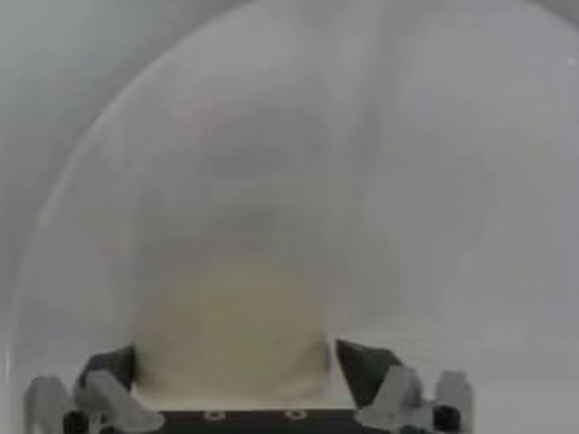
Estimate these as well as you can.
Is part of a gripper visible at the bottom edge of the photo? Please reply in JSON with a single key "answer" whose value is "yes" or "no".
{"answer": "yes"}
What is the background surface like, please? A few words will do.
A plain grey surface
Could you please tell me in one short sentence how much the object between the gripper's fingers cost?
I can't tell its price from the photo.
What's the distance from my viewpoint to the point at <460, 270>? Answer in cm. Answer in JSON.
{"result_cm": 26.3}
